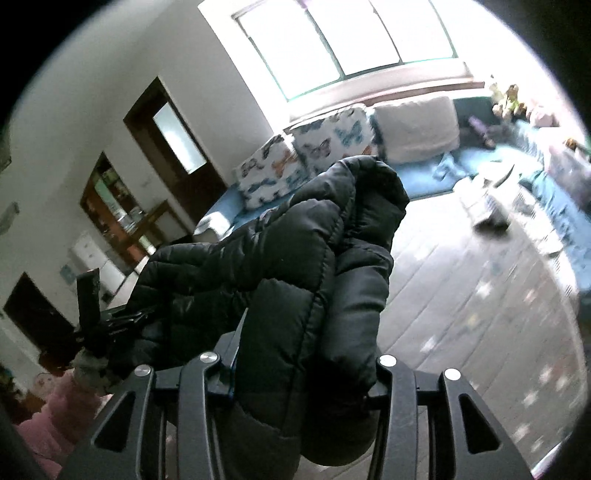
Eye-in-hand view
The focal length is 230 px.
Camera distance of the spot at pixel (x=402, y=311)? 0.31 m
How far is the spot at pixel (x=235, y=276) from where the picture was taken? 0.17 m
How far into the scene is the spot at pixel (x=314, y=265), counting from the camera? 0.10 m
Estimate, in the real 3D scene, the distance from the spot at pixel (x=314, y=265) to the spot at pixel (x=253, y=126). 2.44 m
